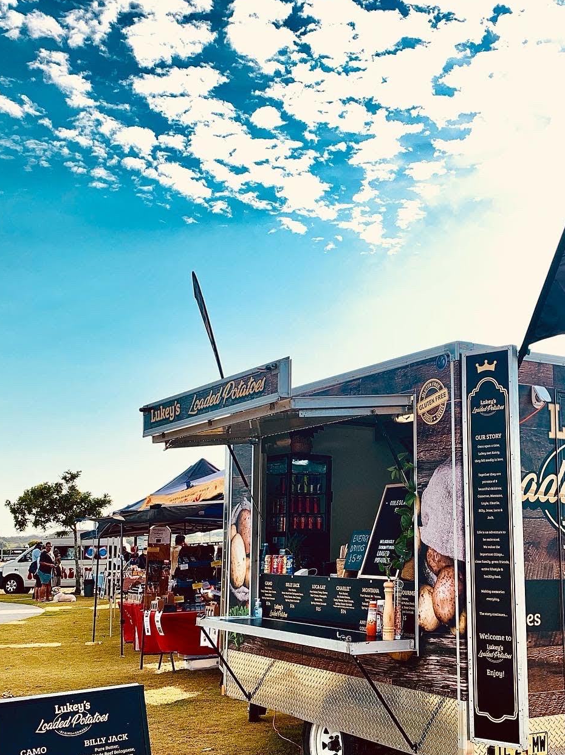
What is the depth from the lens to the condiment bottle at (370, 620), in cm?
509.8
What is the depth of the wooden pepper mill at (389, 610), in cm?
498.0
